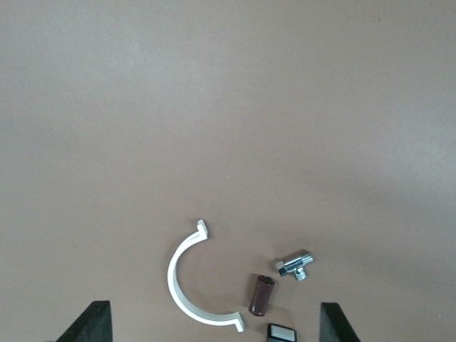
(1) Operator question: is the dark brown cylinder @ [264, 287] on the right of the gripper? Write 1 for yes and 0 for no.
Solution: 1
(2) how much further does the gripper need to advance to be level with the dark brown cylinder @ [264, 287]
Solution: 39.6 centimetres.
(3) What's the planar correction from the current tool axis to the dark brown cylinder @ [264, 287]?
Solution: 5.3 centimetres right, then 13.2 centimetres down.
